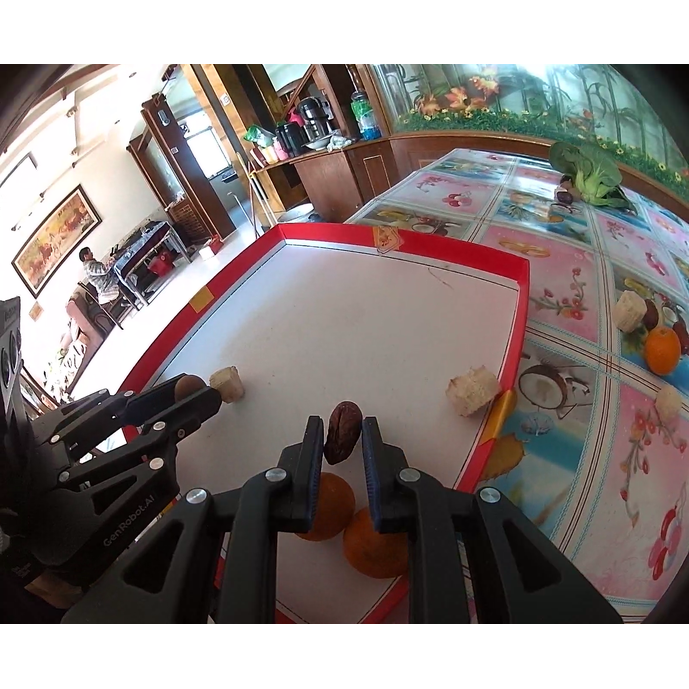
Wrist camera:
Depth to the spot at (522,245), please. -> 7.3 inches
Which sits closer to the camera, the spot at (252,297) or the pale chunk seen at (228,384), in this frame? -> the pale chunk seen at (228,384)
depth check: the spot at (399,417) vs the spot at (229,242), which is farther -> the spot at (229,242)
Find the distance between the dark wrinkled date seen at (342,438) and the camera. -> 4.4 inches
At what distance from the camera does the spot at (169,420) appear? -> 4.1 inches
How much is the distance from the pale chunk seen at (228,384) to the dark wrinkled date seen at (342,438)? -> 3.0 inches
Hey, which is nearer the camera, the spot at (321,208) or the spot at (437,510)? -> the spot at (437,510)
